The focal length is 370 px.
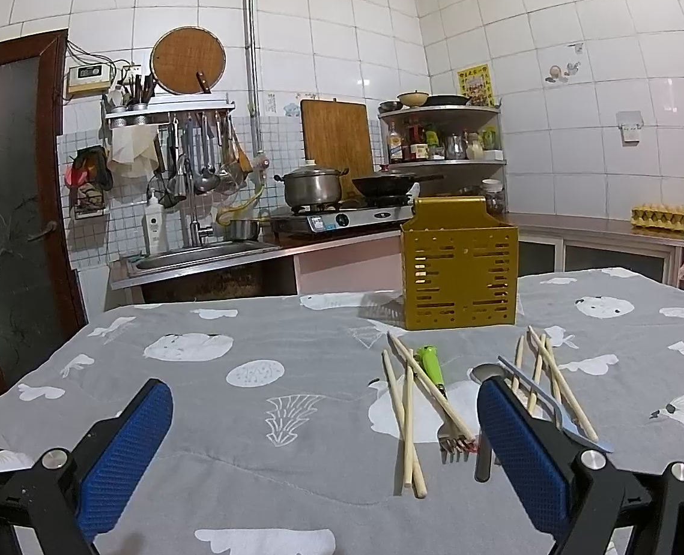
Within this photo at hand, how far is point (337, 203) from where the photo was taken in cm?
158.6

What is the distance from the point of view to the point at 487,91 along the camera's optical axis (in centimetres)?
200.8

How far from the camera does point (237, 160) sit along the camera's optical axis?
1.609 meters

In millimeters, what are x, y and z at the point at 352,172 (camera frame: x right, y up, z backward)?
(64, 590, -2034)

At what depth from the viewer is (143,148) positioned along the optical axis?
1.281 meters

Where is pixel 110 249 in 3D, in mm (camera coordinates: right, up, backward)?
(-1013, 123, -1401)

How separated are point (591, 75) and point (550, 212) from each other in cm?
84.0

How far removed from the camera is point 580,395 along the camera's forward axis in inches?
10.88

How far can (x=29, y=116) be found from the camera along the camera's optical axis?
106.7cm

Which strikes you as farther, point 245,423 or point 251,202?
point 251,202

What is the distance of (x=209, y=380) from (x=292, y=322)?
7.10 inches

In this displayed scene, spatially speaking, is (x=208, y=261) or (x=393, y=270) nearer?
(x=208, y=261)

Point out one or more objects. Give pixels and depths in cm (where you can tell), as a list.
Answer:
- counter (215, 473): 22.7 cm
- green-handled fork (437, 383): 33.0 cm
- mustard-yellow slotted utensil holder (461, 281): 45.9 cm
- metal spoon (486, 375)

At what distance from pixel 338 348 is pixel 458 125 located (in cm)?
210.8

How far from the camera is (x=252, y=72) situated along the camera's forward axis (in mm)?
1625

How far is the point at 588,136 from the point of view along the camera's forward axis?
1.569 m

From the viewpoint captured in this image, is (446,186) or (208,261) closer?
(208,261)

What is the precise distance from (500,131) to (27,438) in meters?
2.436
